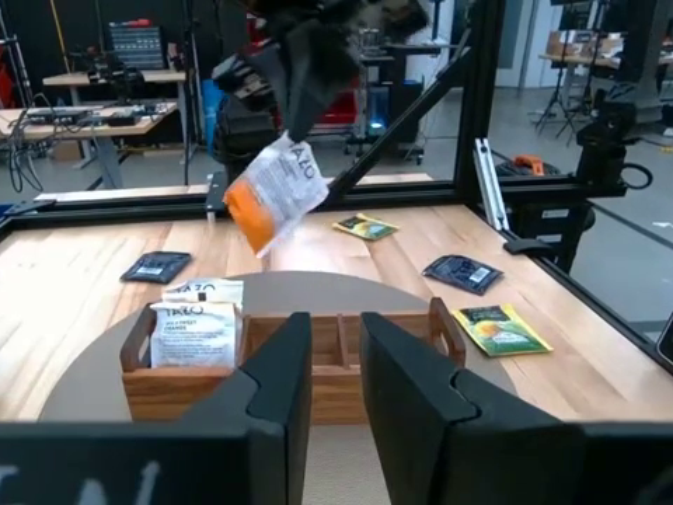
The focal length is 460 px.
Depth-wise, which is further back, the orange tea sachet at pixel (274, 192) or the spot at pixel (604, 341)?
the spot at pixel (604, 341)
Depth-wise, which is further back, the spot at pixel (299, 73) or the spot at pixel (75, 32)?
the spot at pixel (75, 32)
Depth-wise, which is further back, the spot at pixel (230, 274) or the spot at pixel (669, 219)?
the spot at pixel (669, 219)
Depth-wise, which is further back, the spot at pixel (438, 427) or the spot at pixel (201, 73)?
the spot at pixel (201, 73)
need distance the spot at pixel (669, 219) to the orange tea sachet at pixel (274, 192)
3388 millimeters
